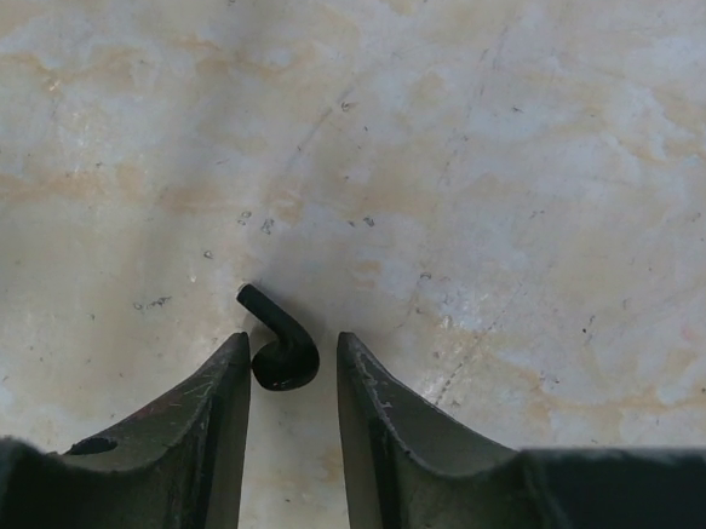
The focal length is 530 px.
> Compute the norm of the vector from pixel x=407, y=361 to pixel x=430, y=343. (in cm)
Roughly 0.8 cm
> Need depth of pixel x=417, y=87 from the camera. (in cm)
Roughly 14.4 cm
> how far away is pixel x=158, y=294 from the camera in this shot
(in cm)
Roughly 14.8 cm
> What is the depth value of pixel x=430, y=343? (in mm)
Roughly 153 mm
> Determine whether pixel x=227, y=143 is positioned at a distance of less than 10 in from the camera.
Yes
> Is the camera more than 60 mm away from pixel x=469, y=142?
Yes
